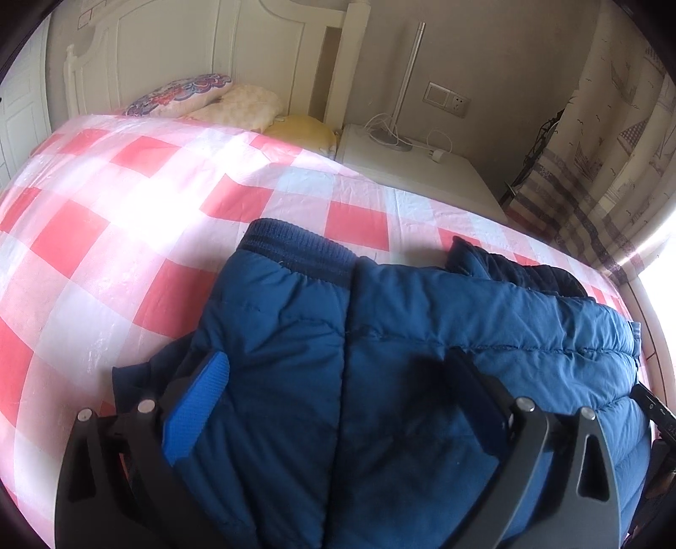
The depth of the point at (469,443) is 0.083 metres.
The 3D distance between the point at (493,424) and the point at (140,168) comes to 0.291 metres.
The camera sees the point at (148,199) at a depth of 0.167 metres.
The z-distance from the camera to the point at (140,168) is 0.171 metres.
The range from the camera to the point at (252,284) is 0.114 metres.
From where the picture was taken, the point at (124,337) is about 0.123 metres away.
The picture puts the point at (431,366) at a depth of 0.110 metres.
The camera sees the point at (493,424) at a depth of 0.063 metres.
